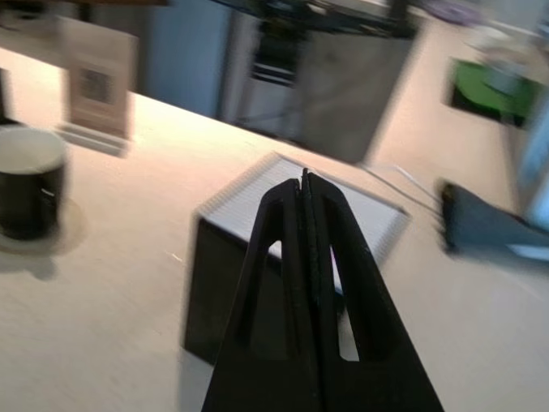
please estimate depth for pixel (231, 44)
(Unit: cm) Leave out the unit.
186.6
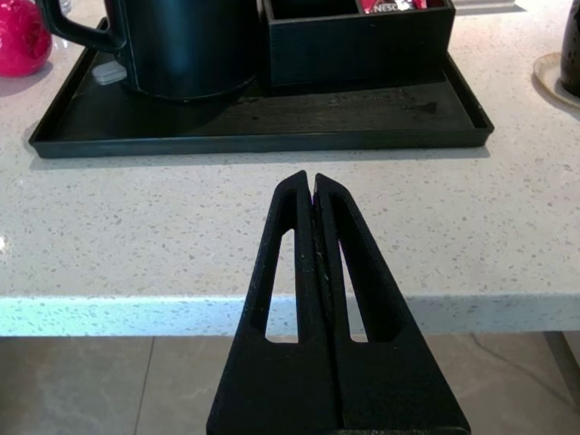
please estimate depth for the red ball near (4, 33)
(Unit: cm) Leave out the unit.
42.8
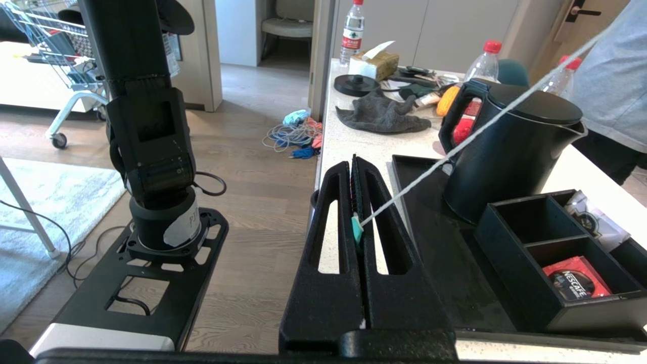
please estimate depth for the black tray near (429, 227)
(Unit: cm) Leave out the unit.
49.8
